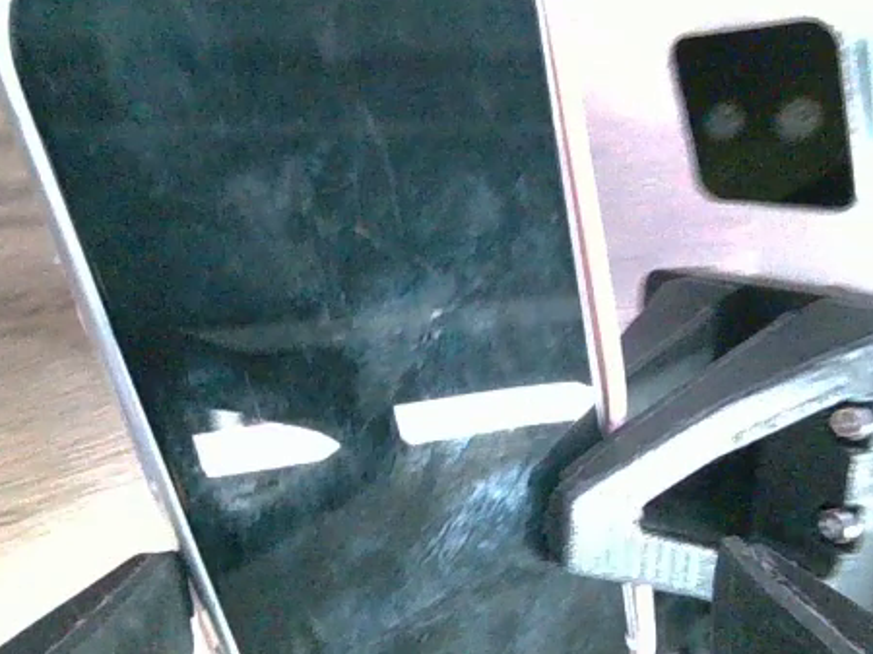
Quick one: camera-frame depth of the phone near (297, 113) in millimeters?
approx. 92 millimetres
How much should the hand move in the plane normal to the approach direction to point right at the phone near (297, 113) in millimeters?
left 19 millimetres, up 55 millimetres
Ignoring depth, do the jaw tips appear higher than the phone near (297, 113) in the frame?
no
